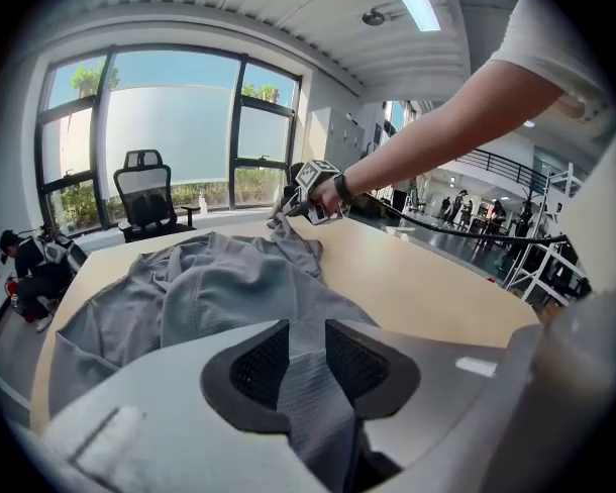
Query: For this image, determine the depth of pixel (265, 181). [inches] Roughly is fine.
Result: 85 inches
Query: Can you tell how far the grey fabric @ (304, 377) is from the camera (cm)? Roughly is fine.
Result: 11 centimetres
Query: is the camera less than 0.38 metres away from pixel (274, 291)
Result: yes
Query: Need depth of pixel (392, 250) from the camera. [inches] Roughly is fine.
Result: 19 inches
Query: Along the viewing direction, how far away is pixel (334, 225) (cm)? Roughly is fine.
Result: 62 centimetres
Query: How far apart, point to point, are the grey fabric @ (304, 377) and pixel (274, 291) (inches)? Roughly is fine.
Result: 5 inches
